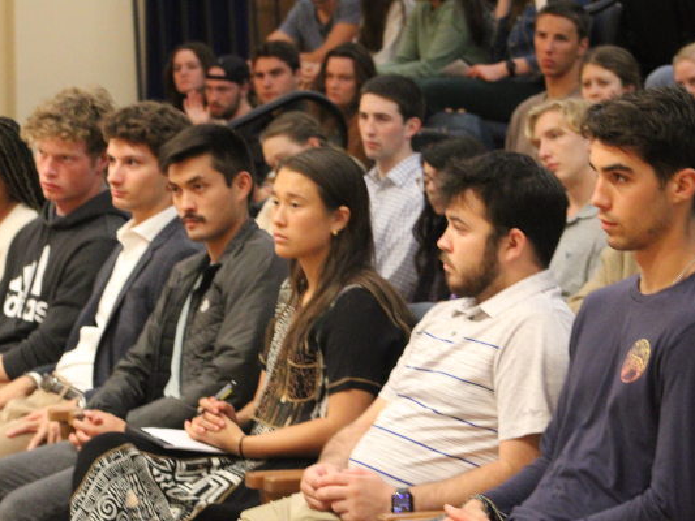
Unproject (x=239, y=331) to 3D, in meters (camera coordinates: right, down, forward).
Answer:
(-0.26, 0.17, 4.93)

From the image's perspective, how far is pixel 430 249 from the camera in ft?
22.2

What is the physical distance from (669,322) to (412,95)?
5156mm

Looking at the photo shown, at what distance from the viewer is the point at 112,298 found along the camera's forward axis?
595 cm

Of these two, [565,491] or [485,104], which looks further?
[485,104]

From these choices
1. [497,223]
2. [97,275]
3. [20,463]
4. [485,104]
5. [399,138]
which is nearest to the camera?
[497,223]

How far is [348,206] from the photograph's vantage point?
15.1 feet

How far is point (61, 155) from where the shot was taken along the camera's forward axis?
654cm

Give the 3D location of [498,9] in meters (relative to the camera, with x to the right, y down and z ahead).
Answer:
(0.75, -1.24, 10.11)

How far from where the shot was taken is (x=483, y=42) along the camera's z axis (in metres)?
10.4

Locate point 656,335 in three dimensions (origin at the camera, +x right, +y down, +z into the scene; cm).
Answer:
(44, 11, 288)

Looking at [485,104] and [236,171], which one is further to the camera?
[485,104]

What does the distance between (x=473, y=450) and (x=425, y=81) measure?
6517 millimetres

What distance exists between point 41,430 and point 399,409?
1963mm

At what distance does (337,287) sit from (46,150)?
237 centimetres

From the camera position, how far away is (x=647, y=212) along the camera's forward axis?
302 centimetres

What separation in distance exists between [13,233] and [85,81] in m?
6.53

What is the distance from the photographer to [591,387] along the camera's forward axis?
313 cm

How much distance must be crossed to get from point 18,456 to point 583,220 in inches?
68.9

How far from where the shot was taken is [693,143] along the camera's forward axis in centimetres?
300

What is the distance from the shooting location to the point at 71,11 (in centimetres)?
1338

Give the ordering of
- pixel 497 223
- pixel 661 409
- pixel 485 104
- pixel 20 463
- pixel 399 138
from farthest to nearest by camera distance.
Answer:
pixel 485 104
pixel 399 138
pixel 20 463
pixel 497 223
pixel 661 409

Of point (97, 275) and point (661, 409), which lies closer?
point (661, 409)
